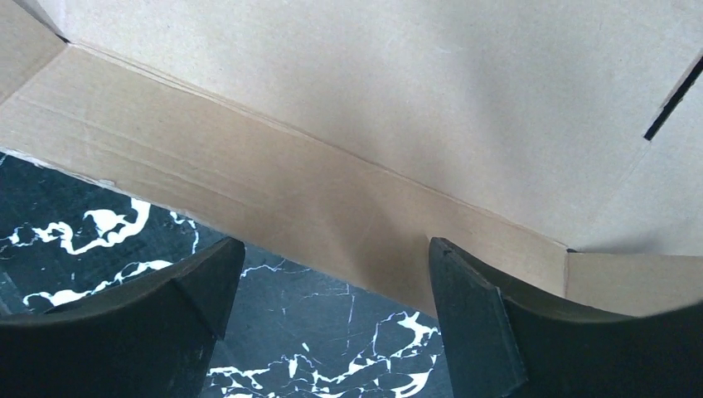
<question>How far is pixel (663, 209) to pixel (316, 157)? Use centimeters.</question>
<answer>About 17.1cm.</answer>
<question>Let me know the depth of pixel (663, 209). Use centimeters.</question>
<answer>About 17.3cm.</answer>
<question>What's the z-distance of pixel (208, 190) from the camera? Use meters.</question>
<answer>About 0.153m.</answer>
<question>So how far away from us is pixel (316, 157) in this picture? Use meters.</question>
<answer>About 0.172m.</answer>
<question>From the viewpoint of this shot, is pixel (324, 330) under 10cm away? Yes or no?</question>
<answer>No.</answer>
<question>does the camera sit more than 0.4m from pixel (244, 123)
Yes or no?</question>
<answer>No.</answer>
